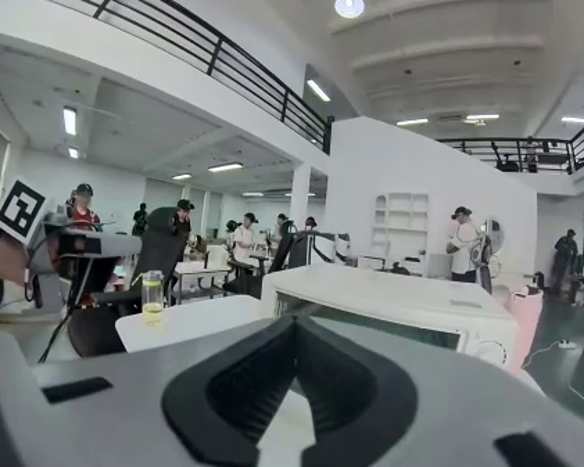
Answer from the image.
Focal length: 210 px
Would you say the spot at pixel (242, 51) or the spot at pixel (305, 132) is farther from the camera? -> Farther: the spot at pixel (305, 132)
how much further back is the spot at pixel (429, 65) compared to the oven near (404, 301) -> Depth difference is 3.78 meters.
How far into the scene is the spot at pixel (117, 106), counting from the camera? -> It's about 2.15 meters away.
